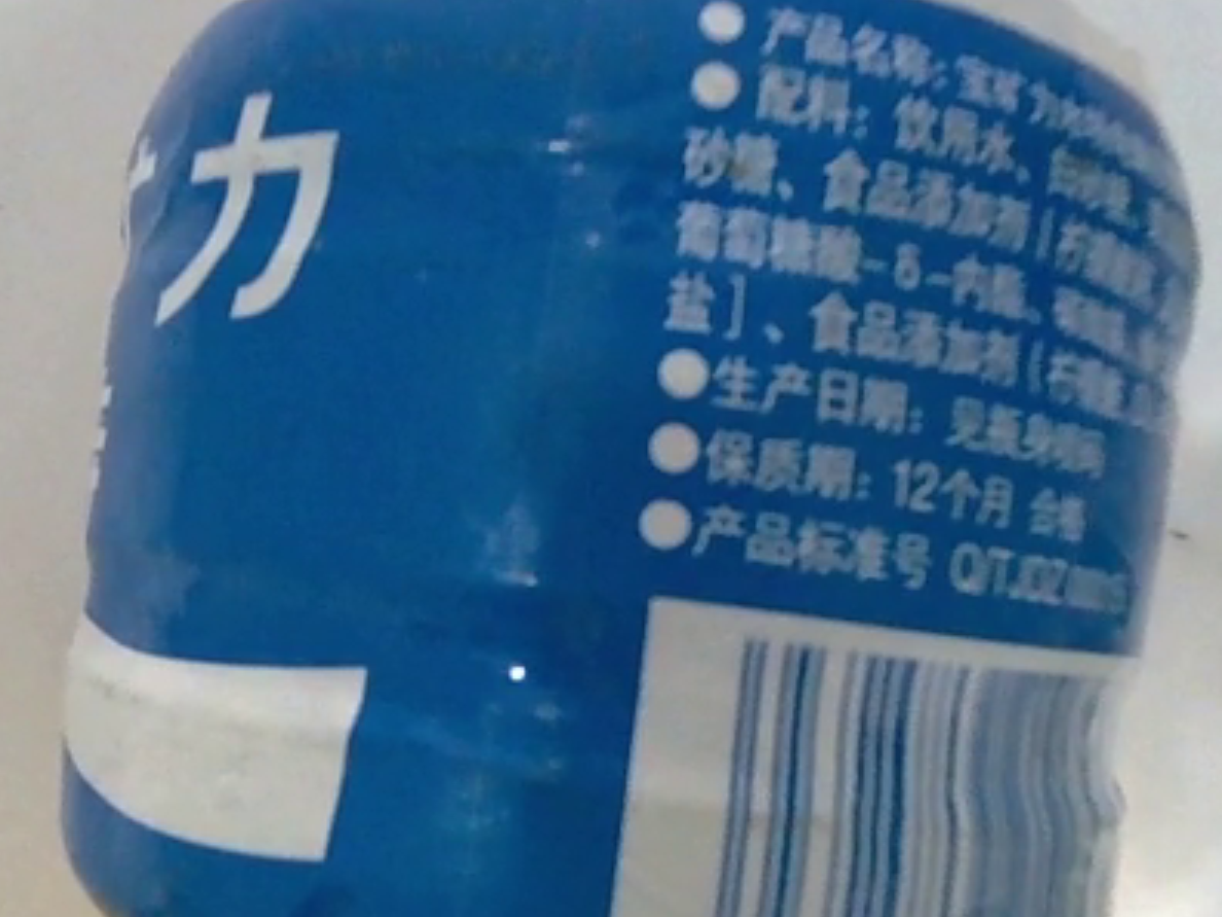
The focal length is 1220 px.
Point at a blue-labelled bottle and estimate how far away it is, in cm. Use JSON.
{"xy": [652, 313], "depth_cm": 5.5}
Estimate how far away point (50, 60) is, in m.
0.114
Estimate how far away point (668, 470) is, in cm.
5.5
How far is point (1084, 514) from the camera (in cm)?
6.3
